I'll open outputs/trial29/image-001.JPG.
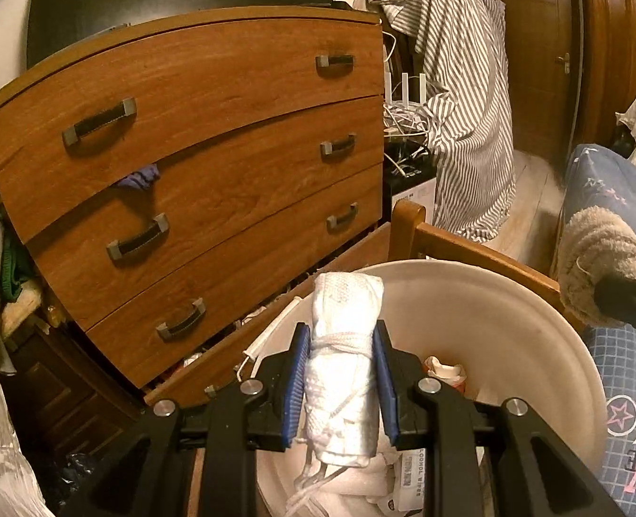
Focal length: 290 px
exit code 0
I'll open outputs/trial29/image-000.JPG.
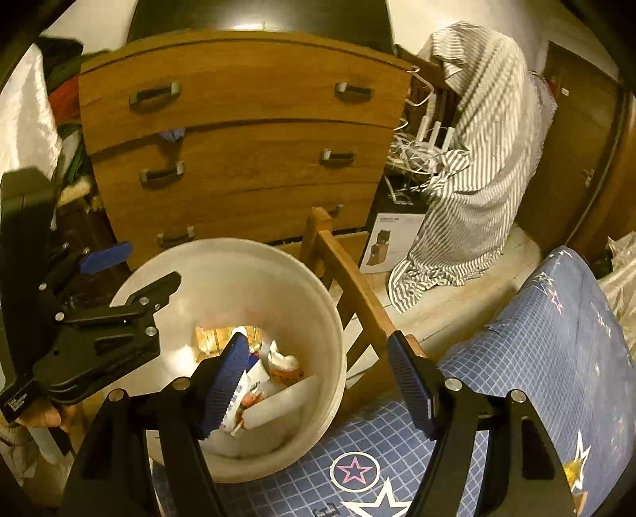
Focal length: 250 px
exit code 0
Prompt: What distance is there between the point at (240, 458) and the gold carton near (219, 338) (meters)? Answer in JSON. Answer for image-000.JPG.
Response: {"answer_m": 0.179}

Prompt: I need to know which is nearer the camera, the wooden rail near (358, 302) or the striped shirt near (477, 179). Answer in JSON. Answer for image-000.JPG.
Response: {"answer": "wooden rail"}

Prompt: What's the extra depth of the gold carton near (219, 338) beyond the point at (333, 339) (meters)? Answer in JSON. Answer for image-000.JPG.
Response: {"answer_m": 0.096}

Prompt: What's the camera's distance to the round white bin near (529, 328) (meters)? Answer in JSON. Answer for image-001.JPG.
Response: {"answer_m": 0.191}

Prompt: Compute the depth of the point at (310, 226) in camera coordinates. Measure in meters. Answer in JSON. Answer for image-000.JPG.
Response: {"answer_m": 0.348}

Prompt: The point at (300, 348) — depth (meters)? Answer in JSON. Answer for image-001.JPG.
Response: {"answer_m": 0.100}

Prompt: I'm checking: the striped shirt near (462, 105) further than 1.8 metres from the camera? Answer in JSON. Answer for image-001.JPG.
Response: {"answer": false}

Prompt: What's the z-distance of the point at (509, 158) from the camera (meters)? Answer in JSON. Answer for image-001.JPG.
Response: {"answer_m": 1.207}

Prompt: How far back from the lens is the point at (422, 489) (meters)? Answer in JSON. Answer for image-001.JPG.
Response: {"answer_m": 0.199}

